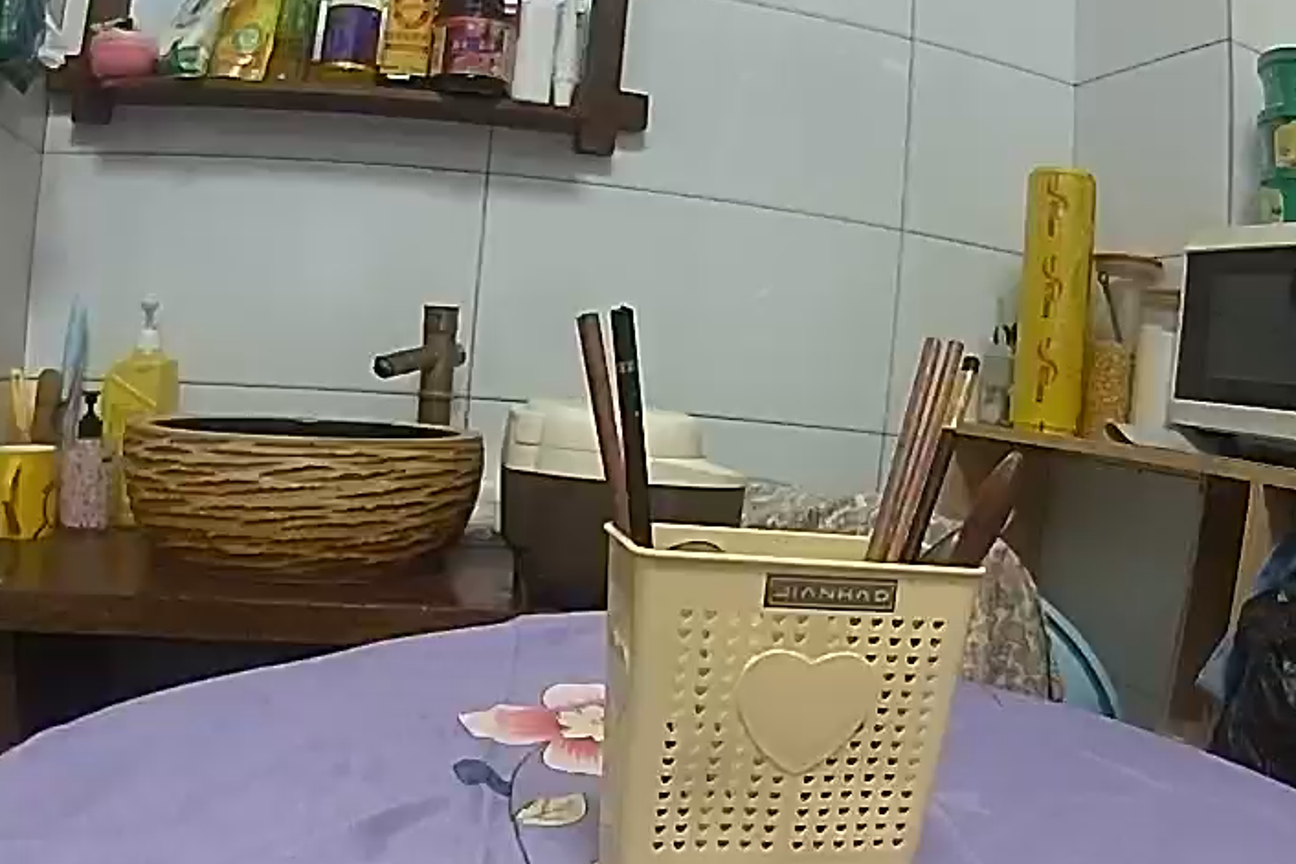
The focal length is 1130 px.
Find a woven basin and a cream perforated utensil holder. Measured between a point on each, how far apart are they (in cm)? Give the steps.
Woven basin: at (276, 492), depth ≈ 98.9 cm
Cream perforated utensil holder: at (775, 674), depth ≈ 41.4 cm
Difference in the image plane ≈ 37.7 cm
Depth difference = 98.9 - 41.4 = 57.5 cm
Straight-line distance = √(difference in the image plane² + depth difference²) = √(37.7² + 57.5²) = 68.8 cm
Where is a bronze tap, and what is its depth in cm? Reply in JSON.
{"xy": [437, 351], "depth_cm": 132.5}
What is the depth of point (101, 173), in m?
1.27
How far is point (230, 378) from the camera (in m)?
1.36
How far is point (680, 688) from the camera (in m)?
0.41
